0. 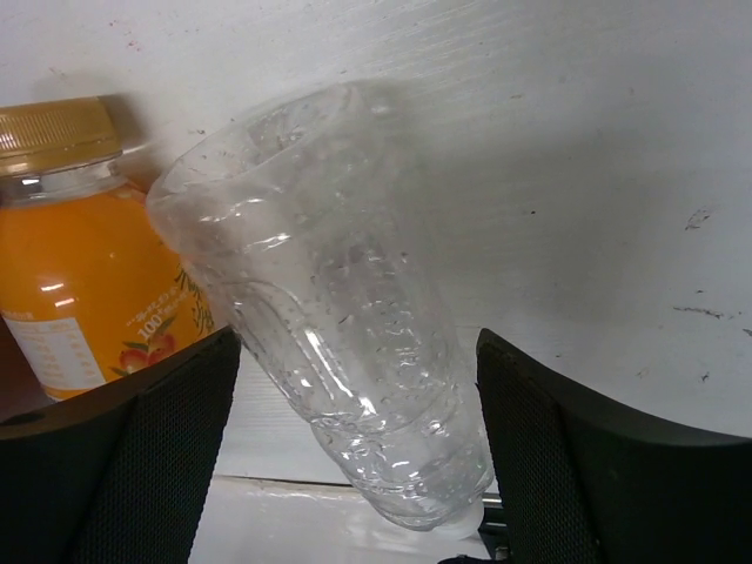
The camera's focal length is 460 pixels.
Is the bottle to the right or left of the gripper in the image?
left
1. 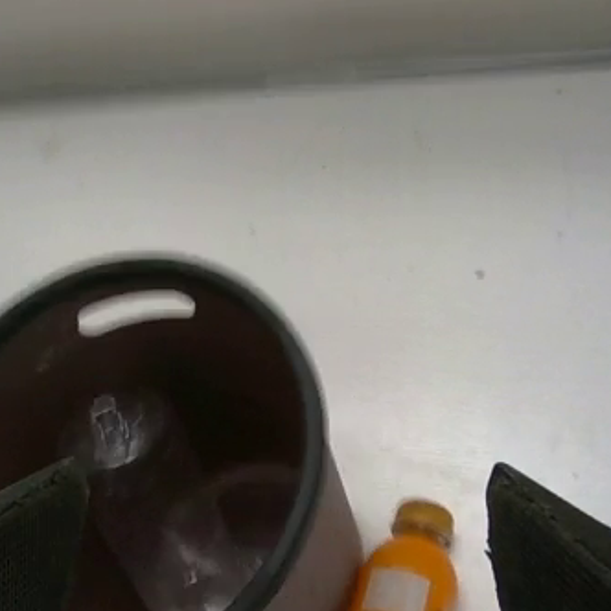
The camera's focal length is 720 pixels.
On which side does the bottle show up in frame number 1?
right
